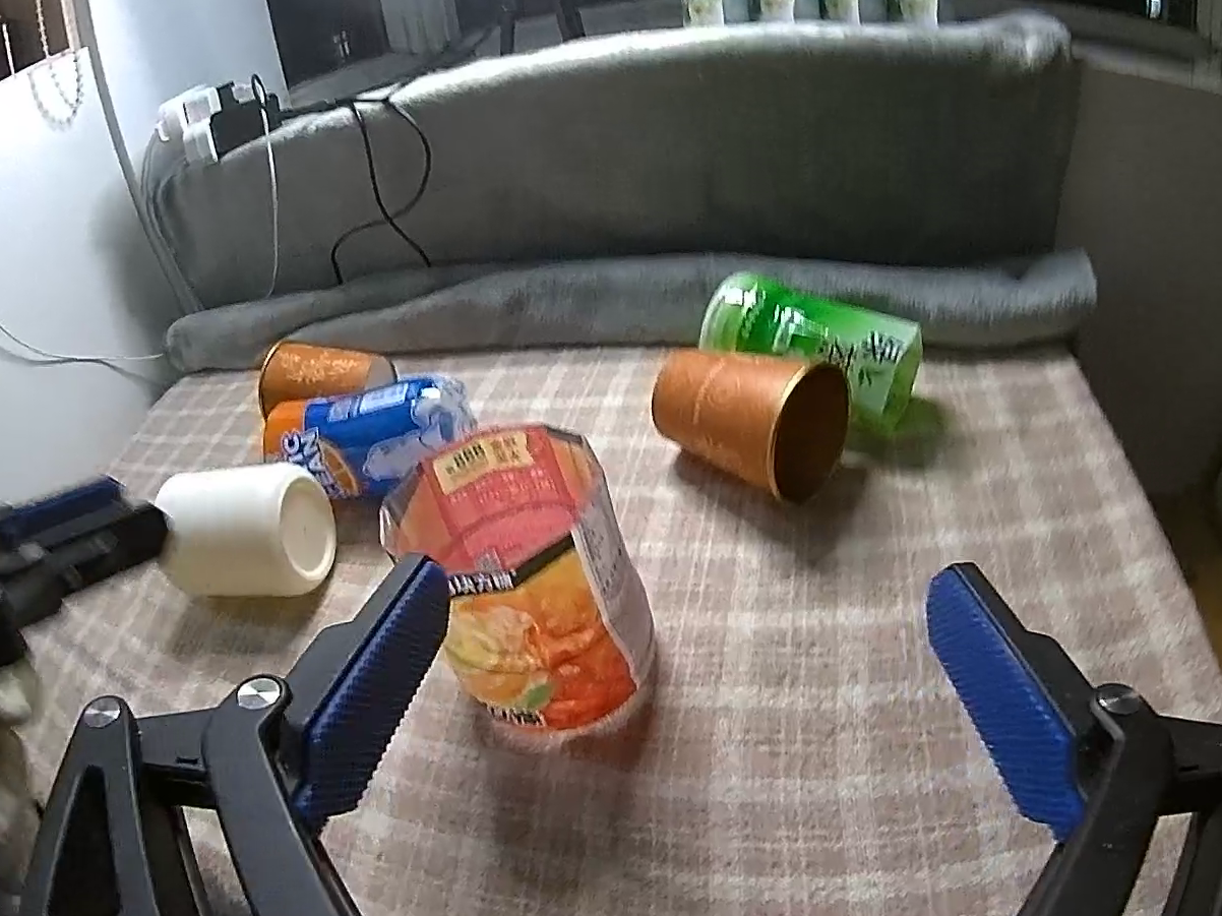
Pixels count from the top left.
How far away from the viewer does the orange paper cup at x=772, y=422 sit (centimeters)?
26.2 cm
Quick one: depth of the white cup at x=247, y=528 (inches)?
9.7 in
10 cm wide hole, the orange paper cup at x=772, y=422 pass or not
Yes
